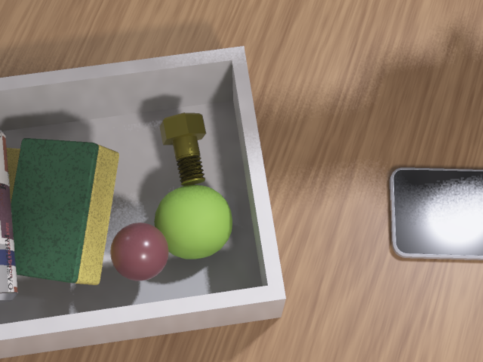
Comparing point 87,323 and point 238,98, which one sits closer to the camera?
point 87,323

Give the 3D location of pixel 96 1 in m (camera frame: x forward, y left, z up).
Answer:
(0.714, 0.131, 0.162)

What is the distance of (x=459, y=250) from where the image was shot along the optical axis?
24.71 inches

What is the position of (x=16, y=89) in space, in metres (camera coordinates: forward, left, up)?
(0.604, 0.172, 0.070)

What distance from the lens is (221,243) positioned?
0.598m

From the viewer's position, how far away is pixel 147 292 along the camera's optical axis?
62.2 cm

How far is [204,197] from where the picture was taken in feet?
1.934

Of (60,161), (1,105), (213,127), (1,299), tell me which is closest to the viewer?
(1,299)

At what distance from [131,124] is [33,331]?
8.09 inches

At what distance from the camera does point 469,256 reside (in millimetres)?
627

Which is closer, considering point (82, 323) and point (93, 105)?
point (82, 323)

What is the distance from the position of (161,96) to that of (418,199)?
0.741 ft

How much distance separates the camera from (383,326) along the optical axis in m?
0.616

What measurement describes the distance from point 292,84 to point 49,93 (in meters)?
0.206

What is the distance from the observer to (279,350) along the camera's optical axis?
0.610m

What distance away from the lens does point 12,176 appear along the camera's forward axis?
62.8 cm

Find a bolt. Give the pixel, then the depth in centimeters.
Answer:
(186, 144), 59.7 centimeters

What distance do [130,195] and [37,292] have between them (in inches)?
4.20
